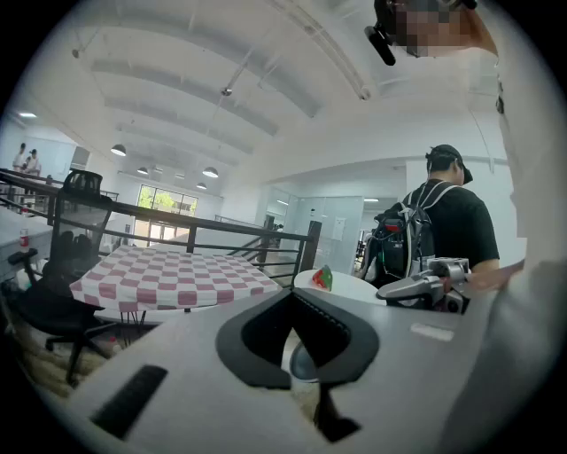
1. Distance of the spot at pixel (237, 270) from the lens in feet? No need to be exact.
3
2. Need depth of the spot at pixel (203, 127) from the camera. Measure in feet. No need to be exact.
11
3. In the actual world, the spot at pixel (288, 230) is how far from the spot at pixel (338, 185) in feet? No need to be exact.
8
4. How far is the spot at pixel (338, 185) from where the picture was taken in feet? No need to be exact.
14
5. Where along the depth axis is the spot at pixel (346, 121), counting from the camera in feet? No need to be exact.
6
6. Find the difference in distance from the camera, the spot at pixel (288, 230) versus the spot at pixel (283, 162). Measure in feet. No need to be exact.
7
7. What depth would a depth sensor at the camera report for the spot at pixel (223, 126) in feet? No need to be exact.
11
